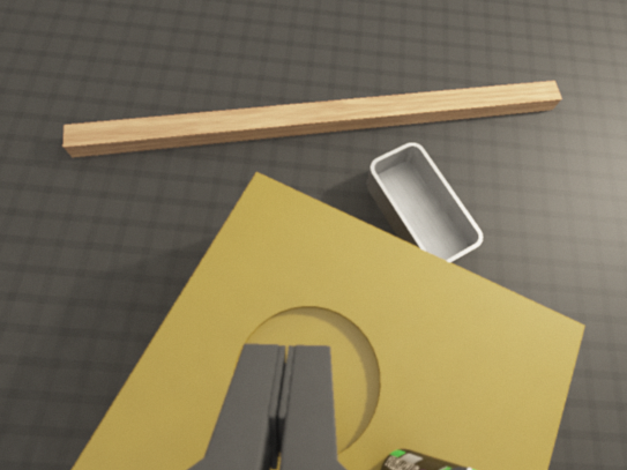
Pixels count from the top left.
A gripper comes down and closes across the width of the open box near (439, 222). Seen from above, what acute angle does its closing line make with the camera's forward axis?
61 deg

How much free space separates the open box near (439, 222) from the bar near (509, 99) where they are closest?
23 mm

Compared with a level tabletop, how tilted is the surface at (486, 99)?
2 deg

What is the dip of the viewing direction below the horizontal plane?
71 deg

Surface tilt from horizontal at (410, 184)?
0 deg

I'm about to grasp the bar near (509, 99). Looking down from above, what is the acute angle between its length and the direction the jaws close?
11 deg

